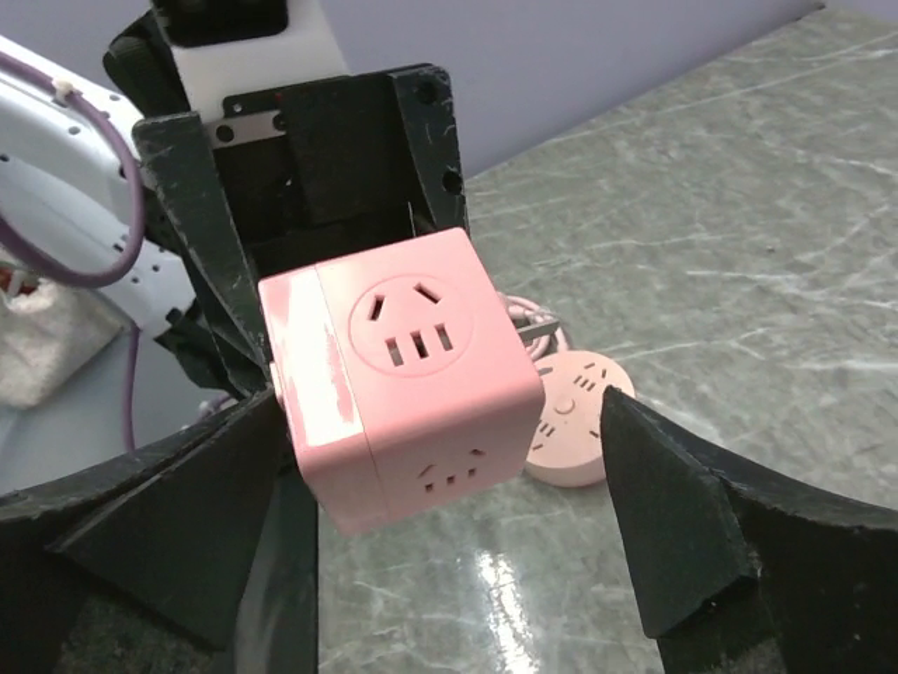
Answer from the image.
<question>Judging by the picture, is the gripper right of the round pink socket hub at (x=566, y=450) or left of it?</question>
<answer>Left.</answer>
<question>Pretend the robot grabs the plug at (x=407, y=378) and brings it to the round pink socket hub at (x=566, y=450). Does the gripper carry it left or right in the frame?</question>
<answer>Right.</answer>
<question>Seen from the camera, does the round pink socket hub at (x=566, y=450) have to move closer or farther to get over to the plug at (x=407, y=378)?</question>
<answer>Closer.</answer>
